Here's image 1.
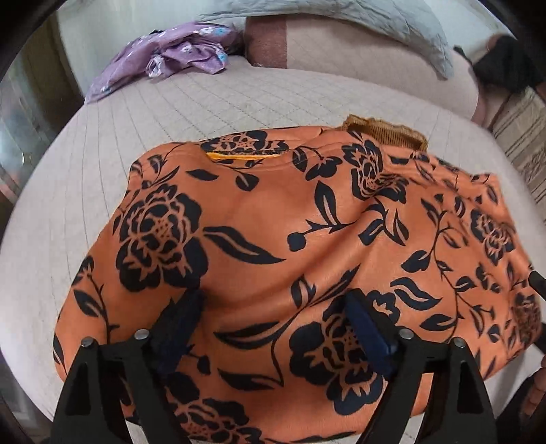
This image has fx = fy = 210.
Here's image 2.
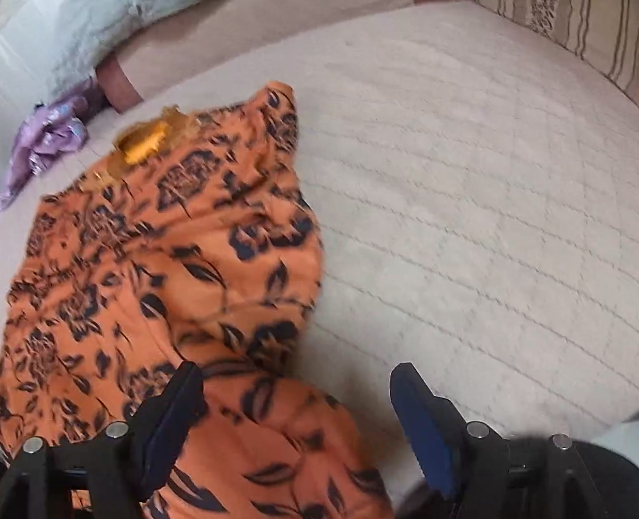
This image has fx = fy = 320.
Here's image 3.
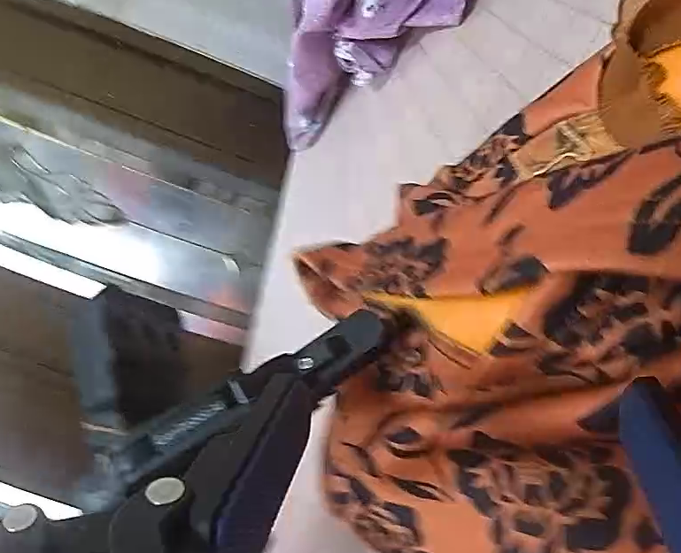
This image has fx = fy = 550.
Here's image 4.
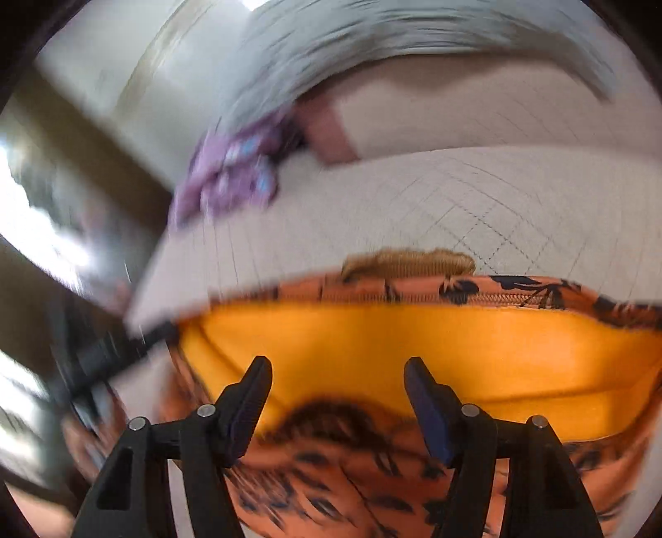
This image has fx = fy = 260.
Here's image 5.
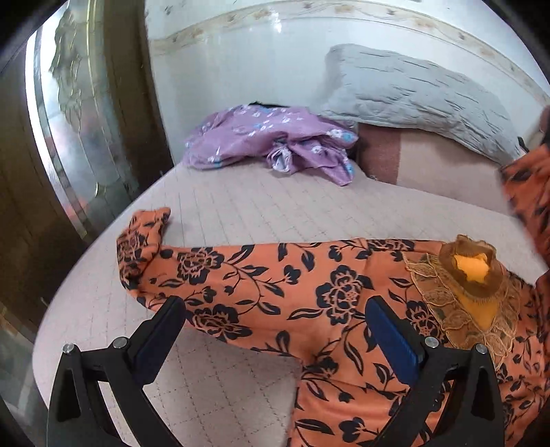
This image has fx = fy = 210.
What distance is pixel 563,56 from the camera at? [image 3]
Around 0.283 m
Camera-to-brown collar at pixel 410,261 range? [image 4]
Around 0.200 m
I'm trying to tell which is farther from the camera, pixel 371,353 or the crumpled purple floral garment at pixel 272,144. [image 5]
The crumpled purple floral garment at pixel 272,144
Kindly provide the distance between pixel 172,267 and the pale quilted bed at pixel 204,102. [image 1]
Around 0.272 m
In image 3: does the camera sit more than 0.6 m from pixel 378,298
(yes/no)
No
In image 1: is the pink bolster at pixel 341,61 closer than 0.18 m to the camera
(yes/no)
No
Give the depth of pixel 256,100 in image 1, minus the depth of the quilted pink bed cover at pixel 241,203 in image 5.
-0.124 m
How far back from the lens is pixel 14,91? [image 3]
Around 0.995 m
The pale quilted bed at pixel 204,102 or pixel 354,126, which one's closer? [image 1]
Pixel 354,126
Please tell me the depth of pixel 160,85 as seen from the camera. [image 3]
Around 1.128 m
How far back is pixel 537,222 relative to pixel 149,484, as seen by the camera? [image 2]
Around 0.133 m
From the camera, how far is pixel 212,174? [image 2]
Around 0.277 m
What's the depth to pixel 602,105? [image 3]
Around 0.223 m
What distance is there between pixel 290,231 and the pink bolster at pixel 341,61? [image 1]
Around 0.488 m
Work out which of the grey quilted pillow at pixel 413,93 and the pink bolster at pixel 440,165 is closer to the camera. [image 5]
The grey quilted pillow
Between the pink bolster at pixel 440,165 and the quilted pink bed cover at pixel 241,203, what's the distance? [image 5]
Around 0.492 m
